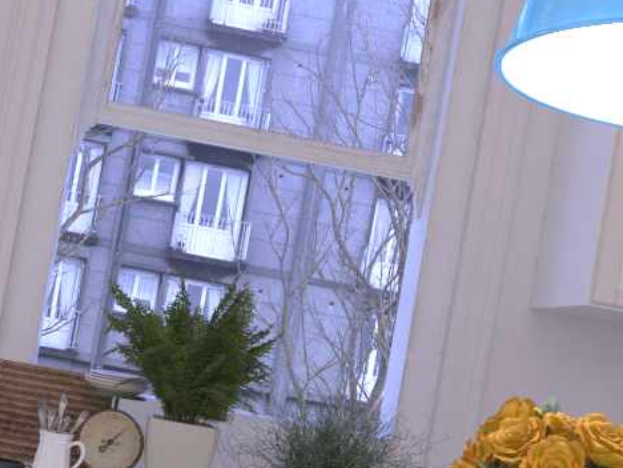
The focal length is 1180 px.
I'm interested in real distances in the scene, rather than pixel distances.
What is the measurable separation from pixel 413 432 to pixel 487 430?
75.9 inches

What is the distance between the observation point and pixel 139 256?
652cm

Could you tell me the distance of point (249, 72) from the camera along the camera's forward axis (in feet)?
11.3

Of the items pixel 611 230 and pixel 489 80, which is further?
pixel 489 80

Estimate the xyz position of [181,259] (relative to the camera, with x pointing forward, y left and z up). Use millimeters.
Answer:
(6557, 724, -141)

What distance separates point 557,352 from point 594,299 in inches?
16.8

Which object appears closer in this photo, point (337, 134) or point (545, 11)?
point (545, 11)

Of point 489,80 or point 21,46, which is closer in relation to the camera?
point 21,46

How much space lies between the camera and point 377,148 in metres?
3.50

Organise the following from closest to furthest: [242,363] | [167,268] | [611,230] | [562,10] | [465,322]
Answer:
1. [562,10]
2. [242,363]
3. [611,230]
4. [465,322]
5. [167,268]

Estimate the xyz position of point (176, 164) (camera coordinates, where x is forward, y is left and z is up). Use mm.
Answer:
(6597, 757, 387)

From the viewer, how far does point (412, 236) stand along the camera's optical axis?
3.54 metres

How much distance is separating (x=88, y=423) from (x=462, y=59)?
1.52 meters

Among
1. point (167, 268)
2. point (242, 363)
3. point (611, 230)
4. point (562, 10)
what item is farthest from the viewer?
point (167, 268)

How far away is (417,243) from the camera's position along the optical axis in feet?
11.4

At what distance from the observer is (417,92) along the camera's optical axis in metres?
3.52

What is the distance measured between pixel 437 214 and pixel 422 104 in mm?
346

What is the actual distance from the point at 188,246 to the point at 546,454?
5320 millimetres

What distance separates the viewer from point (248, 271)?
6.62 metres

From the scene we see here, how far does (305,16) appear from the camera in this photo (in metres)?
3.49

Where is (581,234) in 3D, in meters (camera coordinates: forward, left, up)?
(3.13, -0.69, 0.00)

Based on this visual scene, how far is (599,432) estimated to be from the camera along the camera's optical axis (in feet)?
4.34

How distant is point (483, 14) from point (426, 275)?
76 cm
